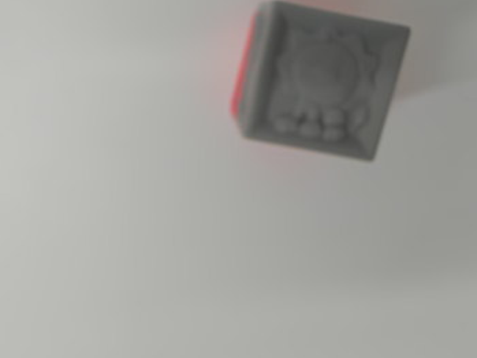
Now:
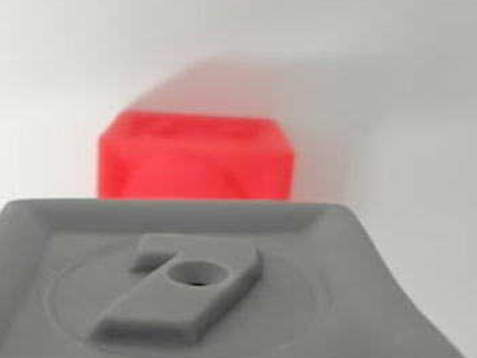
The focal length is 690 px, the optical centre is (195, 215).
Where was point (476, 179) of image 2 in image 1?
[471, 95]
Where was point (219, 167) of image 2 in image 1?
hidden
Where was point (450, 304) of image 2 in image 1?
[440, 178]
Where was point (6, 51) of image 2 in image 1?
out of view
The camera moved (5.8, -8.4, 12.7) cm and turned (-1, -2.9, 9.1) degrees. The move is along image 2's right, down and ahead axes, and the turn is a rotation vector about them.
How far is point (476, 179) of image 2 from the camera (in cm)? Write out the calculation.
Match in image 1: (471, 95)
Lens distortion: small
With the camera's turn undone = (471, 95) rotated by (1, 2.9, -9.1) degrees = (489, 34)
Parallax in y = 34 - 179 = -145 px
Pixels from centre = 34 - 215 = -181 px
Depth = (focal length * move down - pixels from centre * move ahead) / parallax = (690 * (-8.4) - (-181) * 12.7) / (-145) = (-5796 - (-2298.7)) / (-145) = -3497.3 / (-145) = 24.1 cm
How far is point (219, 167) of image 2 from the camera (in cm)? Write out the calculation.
Match in image 1: hidden, so can't triangulate
Depth ≈ 18.9 cm
